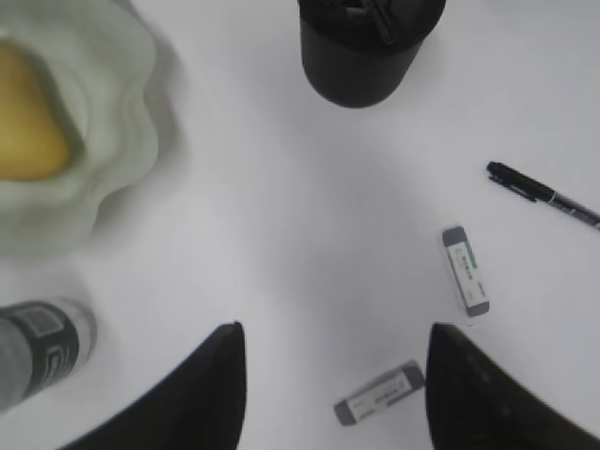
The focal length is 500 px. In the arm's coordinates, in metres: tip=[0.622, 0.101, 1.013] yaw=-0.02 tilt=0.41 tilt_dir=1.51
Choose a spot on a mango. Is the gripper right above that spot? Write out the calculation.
Mango: pixel (30, 126)
Going straight down, the gripper lands at: (323, 284)
Offset right in the image ≈ -0.183 m
Offset up in the image ≈ 0.099 m
Image right, in the arm's axes = (cos(yaw), sin(yaw)) = (cos(-0.02), sin(-0.02)) = (1.000, -0.020)
Image up, in the arm's axes = (-sin(yaw), cos(yaw)) = (0.020, 1.000)
Move = offset right · image right + offset up · image up = -0.183 · (1.000, -0.020) + 0.099 · (0.020, 1.000) = (-0.181, 0.103) m
Target = tip + move = (0.622, 0.101) + (-0.181, 0.103) = (0.441, 0.204) m
Distance to move = √((-0.181)² + 0.103²) = 0.208 m
Lined up (within 0.02 m)? 0.208 ≥ 0.02, so no
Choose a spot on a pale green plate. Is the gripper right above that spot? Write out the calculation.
Pale green plate: pixel (113, 152)
Going straight down, the gripper lands at: (323, 284)
Offset right in the image ≈ -0.137 m
Offset up in the image ≈ 0.086 m
Image right, in the arm's axes = (cos(yaw), sin(yaw)) = (cos(-0.02), sin(-0.02)) = (1.000, -0.020)
Image up, in the arm's axes = (-sin(yaw), cos(yaw)) = (0.020, 1.000)
Move = offset right · image right + offset up · image up = -0.137 · (1.000, -0.020) + 0.086 · (0.020, 1.000) = (-0.135, 0.089) m
Target = tip + move = (0.622, 0.101) + (-0.135, 0.089) = (0.487, 0.190) m
Distance to move = √((-0.135)² + 0.089²) = 0.162 m
Lined up (within 0.02 m)? 0.162 ≥ 0.02, so no
